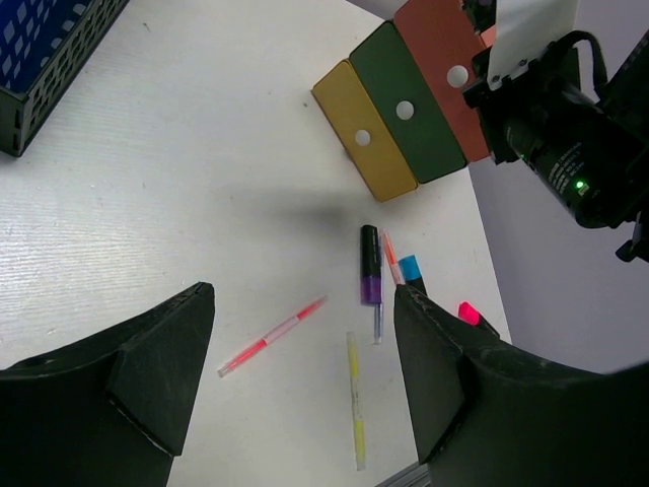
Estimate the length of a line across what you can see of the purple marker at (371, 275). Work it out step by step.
Actual size: about 10.5 cm
Endpoints: (371, 226), (371, 304)
Size in the image = 304 - 226 = 78 px
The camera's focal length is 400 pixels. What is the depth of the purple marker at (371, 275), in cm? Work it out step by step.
Depth = focal length * actual size / size in the image = 400 * 10.5 / 78 = 53.8 cm
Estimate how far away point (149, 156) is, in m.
0.383
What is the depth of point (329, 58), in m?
0.587
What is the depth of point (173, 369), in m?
0.110
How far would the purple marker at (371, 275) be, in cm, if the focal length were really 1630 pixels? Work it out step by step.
Depth = focal length * actual size / size in the image = 1630 * 10.5 / 78 = 219.4 cm
